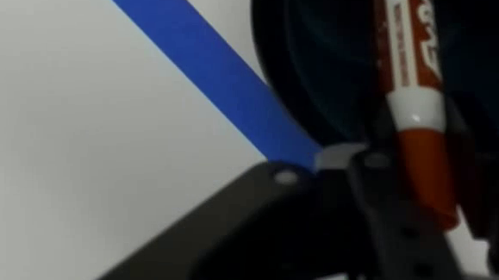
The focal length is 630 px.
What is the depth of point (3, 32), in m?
0.264
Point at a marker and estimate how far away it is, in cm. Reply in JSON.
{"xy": [405, 3], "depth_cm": 18.0}
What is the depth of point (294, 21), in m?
0.189
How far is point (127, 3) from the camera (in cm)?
26.1
